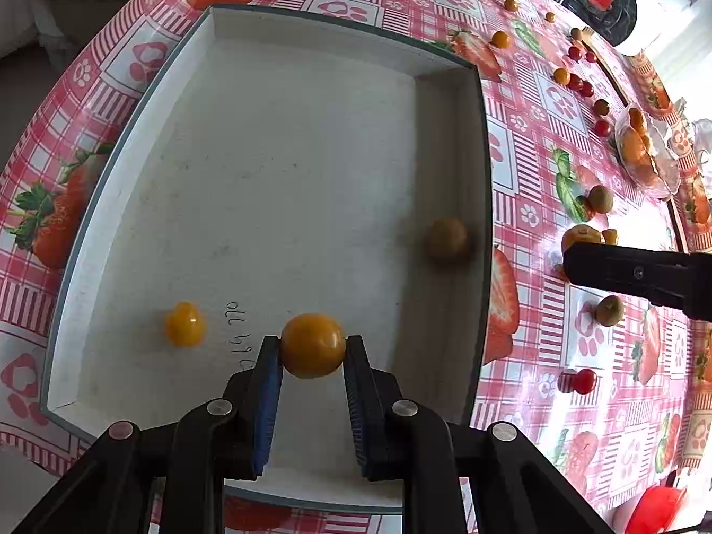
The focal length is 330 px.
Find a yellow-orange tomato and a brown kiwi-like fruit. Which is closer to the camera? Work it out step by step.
Yellow-orange tomato: pixel (313, 345), depth ≈ 10.9 cm
Brown kiwi-like fruit: pixel (447, 239), depth ≈ 16.5 cm
Comparison: 10.9 < 16.5
Closer to the camera: yellow-orange tomato
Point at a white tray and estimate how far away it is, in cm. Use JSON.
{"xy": [480, 165], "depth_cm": 17.6}
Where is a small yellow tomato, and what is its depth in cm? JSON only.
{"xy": [186, 324], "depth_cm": 14.4}
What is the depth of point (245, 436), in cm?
7.2
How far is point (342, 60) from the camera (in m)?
0.218
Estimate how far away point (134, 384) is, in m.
0.150
